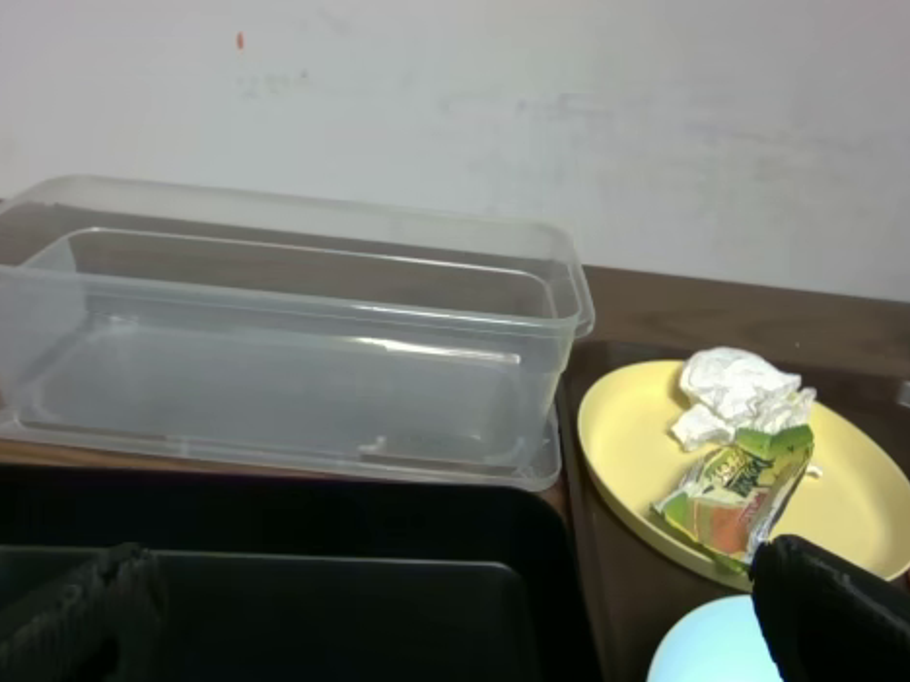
Operator: Does dragging the yellow plate @ (852, 511) leftward take it away from the middle of the image?
Robot: no
Operator: If the snack wrapper is the target, which direction of camera turn would correct the aim, right or left?
Robot: right
